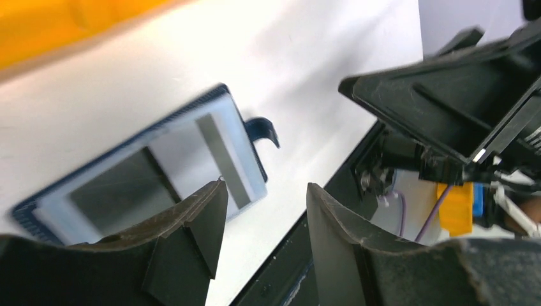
Report the depth value at the spot at x=393, y=205.
A. 112 cm B. 54 cm
-> B
Report the depth value at the spot at x=265, y=173.
A. 27 cm B. 15 cm
-> A
Report the depth value at the spot at x=157, y=258.
A. 10 cm B. 4 cm C. 3 cm D. 7 cm
-> D
Report the depth value at the spot at x=303, y=207.
A. 64 cm B. 9 cm C. 33 cm D. 17 cm
-> C
Report the depth value at the spot at x=453, y=26.
A. 55 cm B. 12 cm C. 5 cm D. 25 cm
-> A
